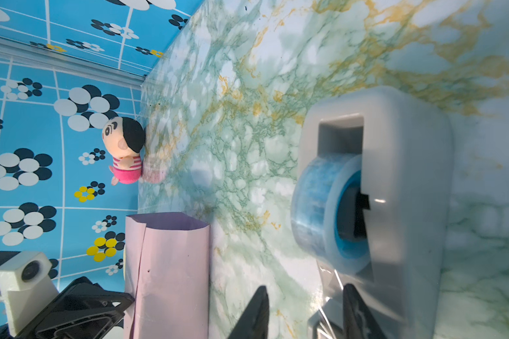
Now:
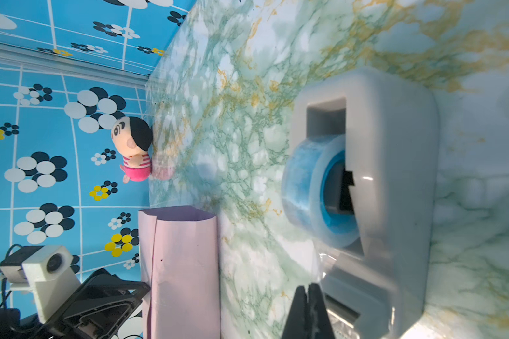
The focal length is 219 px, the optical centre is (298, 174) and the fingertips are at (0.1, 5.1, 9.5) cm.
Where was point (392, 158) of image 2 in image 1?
[409, 183]
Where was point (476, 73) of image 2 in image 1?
[493, 98]
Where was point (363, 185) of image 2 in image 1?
[378, 209]
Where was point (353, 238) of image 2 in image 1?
[364, 264]
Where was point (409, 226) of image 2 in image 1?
[422, 253]
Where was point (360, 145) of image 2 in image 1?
[378, 168]
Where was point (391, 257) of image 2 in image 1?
[403, 285]
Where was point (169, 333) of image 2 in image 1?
out of view
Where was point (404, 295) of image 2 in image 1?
[414, 325]
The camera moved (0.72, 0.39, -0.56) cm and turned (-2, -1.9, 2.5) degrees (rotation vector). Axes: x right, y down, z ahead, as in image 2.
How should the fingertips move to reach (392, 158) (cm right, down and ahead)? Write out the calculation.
Same point in image 1: (409, 183)
Lens distortion: small
Without the rotation = (409, 183) rotated by (2, 1.9, -2.5) degrees = (418, 170)
Shift in x = 418 - 392 = 26 px
Pixels from centre = 418 - 298 = 120 px
Depth = (focal length × move right - pixels from centre × move ahead) / shift = (219 × 0.72 - 120 × (-0.56)) / 26 = (157.68 - (-67.2)) / 26 = 224.88 / 26 = 8.6 cm
Right of the camera = (x - centre x) × depth / focal length = (392 - 298) × 8.6 / 219 = 3.7 cm
Down from the camera = (y - centre y) × depth / focal length = (158 - 174) × 8.6 / 219 = -0.6 cm
From the fingertips = (right, down, depth) - fingertips = (3.7, -0.6, 8.6) - (0.1, 5.1, 9.5) = (3.6, -5.7, -0.9) cm
Between the fingers? no
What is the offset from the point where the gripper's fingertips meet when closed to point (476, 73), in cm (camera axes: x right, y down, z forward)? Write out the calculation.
Same point in image 1: (493, 98)
Lens distortion: small
Without the rotation = (493, 98) rotated by (2, 1.9, -2.5) degrees = (505, 78)
Shift in x = 505 - 476 = 29 px
Pixels from centre = 505 - 298 = 207 px
Depth = (focal length × move right - pixels from centre × move ahead) / shift = (219 × 0.72 - 207 × (-0.56)) / 29 = (157.68 - (-115.92)) / 29 = 273.6 / 29 = 9.4 cm
Right of the camera ≈ 7.6 cm
Down from the camera ≈ -4.1 cm
From the fingertips = (right, down, depth) - fingertips = (7.6, -4.1, 9.4) - (0.1, 5.1, 9.5) = (7.5, -9.2, -0.1) cm
Between the fingers? no
